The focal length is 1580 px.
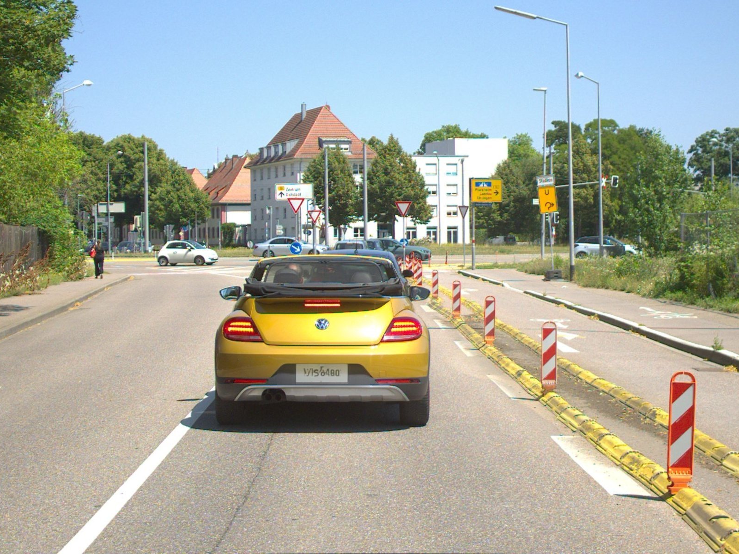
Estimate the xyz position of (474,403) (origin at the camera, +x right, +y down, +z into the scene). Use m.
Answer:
(1.04, 1.25, 15.67)

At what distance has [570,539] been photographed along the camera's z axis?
8497 mm

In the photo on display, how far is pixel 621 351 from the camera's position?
23.0 meters

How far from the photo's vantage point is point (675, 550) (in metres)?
8.21

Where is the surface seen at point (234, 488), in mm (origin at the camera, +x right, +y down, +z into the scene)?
(-868, 1355, 10190)

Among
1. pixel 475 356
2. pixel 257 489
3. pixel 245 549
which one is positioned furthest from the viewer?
pixel 475 356

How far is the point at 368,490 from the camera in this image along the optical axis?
33.4 feet

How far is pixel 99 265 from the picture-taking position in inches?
2352

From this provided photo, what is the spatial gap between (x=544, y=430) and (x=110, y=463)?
3.93m

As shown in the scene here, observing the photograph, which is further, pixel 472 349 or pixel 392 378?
pixel 472 349

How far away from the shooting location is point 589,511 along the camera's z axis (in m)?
9.35

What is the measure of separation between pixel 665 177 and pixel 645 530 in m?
67.5

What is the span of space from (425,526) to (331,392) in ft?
10.2

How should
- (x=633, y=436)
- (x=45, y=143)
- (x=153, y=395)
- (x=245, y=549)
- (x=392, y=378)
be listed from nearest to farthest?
(x=245, y=549) < (x=392, y=378) < (x=633, y=436) < (x=153, y=395) < (x=45, y=143)

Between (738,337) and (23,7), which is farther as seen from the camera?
(738,337)

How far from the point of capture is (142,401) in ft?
52.5

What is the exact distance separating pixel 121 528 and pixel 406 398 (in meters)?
3.82

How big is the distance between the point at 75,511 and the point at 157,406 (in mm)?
6151

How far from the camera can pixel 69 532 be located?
8.72m

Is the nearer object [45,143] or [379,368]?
[379,368]

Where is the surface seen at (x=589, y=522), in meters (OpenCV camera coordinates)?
(1.25, 1.39, 9.04)

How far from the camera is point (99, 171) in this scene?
119 feet

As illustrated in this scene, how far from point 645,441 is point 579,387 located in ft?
15.8
